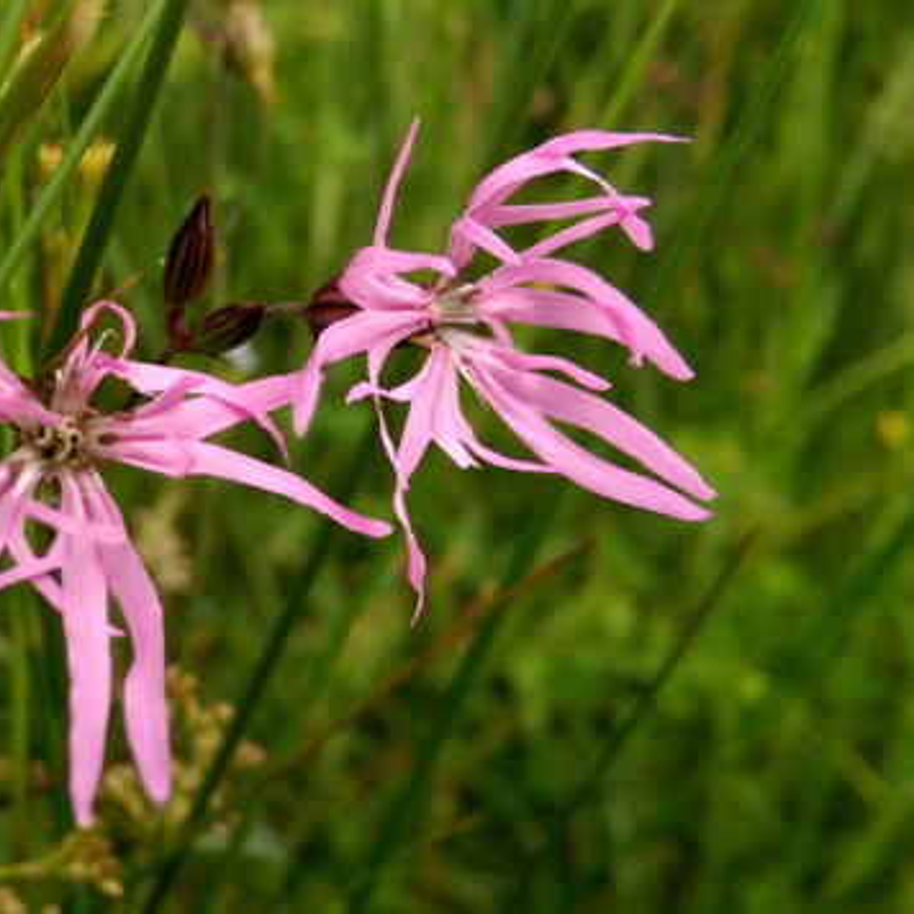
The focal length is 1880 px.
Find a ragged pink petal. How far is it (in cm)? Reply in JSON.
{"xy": [145, 658], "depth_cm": 12.0}
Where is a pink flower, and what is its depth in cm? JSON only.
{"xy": [73, 530], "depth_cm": 11.9}
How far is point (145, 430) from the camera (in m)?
0.128
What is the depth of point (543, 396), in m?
0.143
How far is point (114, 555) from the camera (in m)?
0.125
